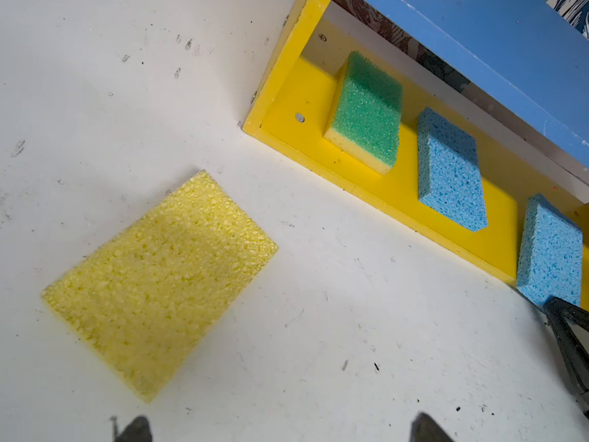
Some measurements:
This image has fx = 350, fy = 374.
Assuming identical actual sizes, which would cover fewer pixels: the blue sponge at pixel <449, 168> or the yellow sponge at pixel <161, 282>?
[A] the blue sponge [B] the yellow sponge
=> [A] the blue sponge
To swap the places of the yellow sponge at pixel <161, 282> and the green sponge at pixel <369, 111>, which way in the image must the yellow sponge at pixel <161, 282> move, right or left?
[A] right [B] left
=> [A] right
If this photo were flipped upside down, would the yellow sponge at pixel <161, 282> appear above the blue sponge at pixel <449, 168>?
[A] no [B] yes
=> [B] yes
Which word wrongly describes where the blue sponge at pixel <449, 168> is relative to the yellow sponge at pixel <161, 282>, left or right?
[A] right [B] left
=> [B] left
